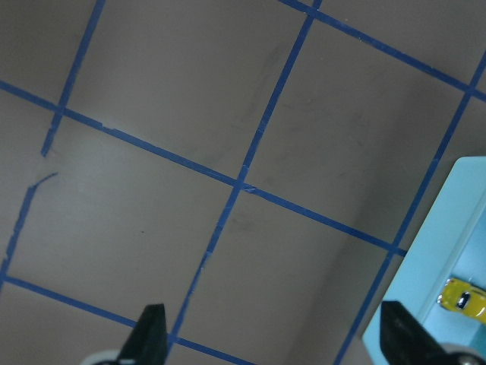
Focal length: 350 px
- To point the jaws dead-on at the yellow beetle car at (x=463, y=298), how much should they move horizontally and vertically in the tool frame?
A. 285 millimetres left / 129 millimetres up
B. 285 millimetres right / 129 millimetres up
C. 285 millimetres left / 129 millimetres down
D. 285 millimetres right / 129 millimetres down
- D
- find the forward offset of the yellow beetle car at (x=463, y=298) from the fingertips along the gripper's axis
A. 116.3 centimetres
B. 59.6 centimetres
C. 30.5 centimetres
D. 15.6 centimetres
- C
